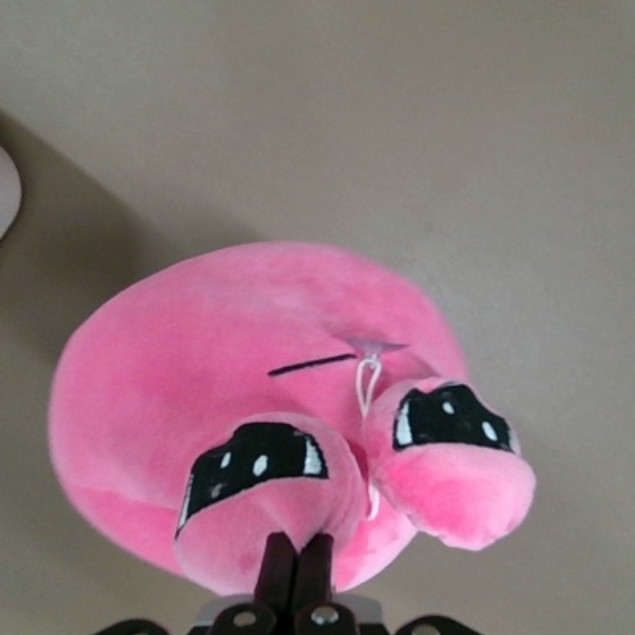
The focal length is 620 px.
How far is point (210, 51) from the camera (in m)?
0.50
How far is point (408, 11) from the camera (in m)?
0.50
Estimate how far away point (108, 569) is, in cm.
54.0
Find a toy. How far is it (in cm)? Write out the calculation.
Position in the image: (261, 389)
Endpoints: (64, 486), (463, 364)
Apparent size = √((463 - 64)² + (486 - 364)²) = 417 px
Physical size ≈ 15.5 cm
Depth = focal length × physical size / apparent size = 620 × 15.5 / 417 = 23.0 cm
